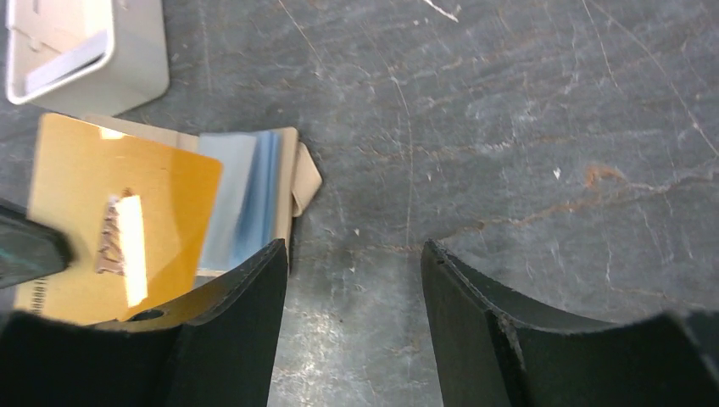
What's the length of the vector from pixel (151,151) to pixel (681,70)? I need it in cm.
26.8

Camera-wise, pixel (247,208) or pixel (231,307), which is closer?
pixel (231,307)

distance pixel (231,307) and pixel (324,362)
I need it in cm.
16.0

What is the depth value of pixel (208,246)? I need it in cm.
24.8

